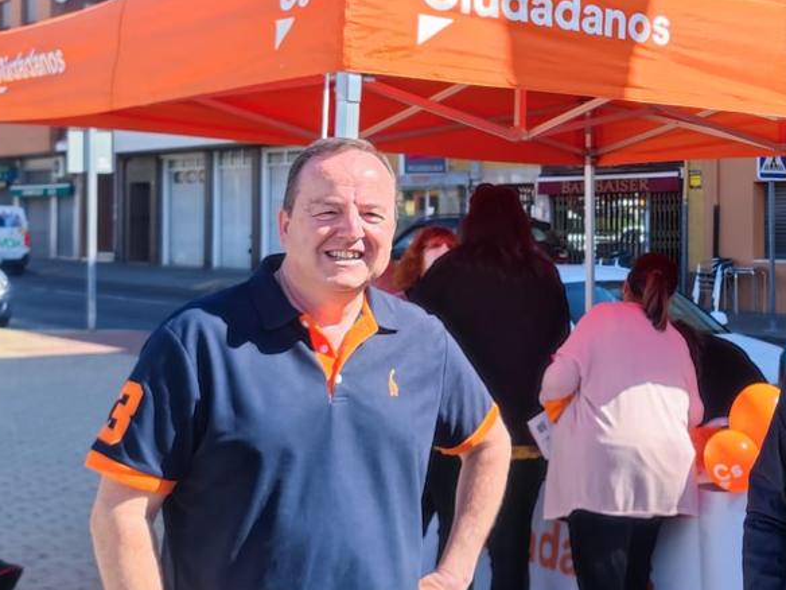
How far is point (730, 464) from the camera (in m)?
4.234
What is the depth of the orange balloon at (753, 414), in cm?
437.1
